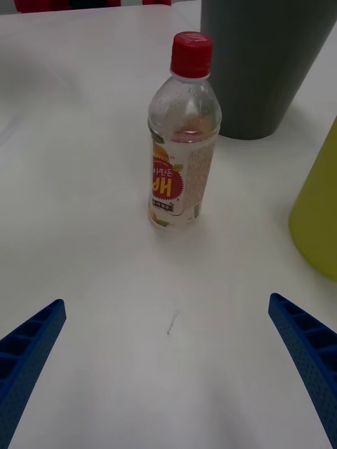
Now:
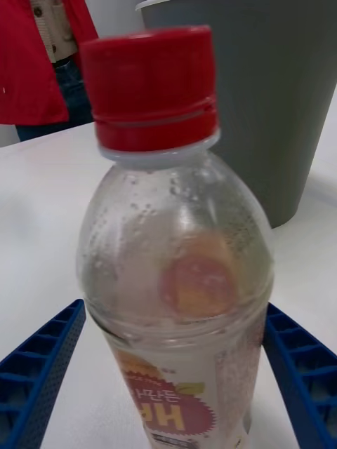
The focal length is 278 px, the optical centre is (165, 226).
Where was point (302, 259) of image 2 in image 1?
[260, 162]
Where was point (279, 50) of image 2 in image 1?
[282, 13]
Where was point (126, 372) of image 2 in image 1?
[155, 158]
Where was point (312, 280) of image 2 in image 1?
[260, 174]
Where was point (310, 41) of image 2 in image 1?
[304, 11]
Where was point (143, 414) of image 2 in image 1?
[154, 186]
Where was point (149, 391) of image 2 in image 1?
[162, 170]
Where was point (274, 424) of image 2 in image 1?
[208, 224]
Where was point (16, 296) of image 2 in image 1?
[77, 139]
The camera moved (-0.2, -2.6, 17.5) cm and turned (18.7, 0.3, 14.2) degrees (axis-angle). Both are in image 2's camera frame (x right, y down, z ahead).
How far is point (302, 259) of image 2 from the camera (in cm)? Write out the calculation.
In image 1: (260, 162)
Lens distortion: small
Corrected for the turn = (260, 162) rotated by (-18.7, -0.3, -14.2) degrees = (248, 233)
Disparity in x = 248 - 302 = -54 px
Pixels from centre = 248 - 165 = 83 px
Depth = (focal length · move right - pixels from centre · move ahead) / disparity = (278 · (-0.2) - 83 · 17.5) / (-54) = (-55.6 - 1452.5) / (-54) = -1508.1 / (-54) = 27.9 cm
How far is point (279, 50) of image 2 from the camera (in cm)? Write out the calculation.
In image 1: (282, 13)
Lens distortion: too large to triangulate
Estimated depth ≈ 19.9 cm
